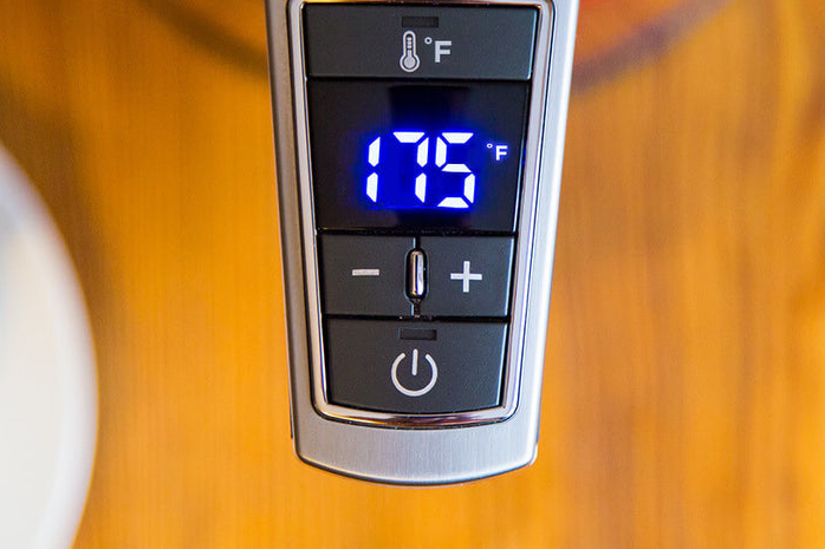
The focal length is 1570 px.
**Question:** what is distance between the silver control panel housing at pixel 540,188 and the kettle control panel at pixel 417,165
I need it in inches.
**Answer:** approx. 0.8 in

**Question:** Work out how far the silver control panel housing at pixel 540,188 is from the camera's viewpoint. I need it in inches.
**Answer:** approx. 10.1 in

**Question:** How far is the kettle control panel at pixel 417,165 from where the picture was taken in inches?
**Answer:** approx. 10.1 in

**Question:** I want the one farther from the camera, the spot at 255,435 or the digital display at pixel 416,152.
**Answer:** the spot at 255,435

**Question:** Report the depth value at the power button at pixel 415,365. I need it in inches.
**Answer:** approx. 10.2 in

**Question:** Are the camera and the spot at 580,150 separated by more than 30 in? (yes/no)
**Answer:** no

